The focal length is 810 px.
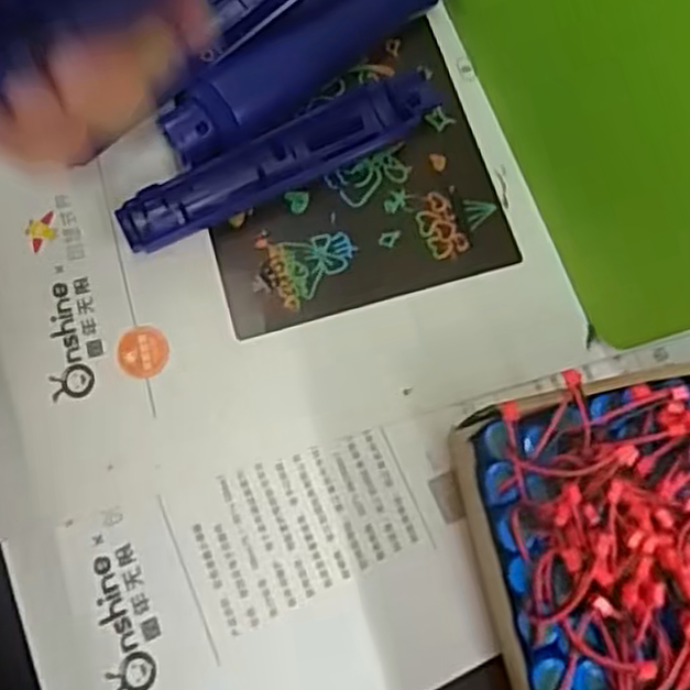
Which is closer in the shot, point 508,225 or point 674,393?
point 674,393

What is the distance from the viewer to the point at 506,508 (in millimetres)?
340

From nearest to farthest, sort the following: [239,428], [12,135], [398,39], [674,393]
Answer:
[12,135] < [674,393] < [239,428] < [398,39]

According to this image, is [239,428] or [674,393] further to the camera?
[239,428]

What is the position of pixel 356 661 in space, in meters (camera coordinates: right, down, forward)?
(0.002, 0.124, 0.374)

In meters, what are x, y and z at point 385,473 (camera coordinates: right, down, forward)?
(0.016, 0.053, 0.387)

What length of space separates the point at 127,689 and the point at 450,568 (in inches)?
5.58

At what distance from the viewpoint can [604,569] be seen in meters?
0.322

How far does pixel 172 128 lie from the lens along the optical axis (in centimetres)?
35.7

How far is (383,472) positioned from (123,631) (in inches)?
4.95

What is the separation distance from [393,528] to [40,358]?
0.173 meters

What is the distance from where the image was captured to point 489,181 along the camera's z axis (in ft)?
1.349

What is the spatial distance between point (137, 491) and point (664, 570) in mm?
208

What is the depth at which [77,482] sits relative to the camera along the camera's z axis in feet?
1.182

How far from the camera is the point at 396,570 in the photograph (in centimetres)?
38.3

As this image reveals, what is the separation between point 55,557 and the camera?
1.165 ft

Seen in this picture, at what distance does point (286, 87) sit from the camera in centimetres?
38.1

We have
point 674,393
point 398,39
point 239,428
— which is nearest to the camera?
point 674,393

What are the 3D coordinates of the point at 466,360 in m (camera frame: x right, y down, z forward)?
(0.055, 0.003, 0.395)

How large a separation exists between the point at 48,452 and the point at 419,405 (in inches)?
6.53

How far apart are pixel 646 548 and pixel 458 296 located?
0.131m

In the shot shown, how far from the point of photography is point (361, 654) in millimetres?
376
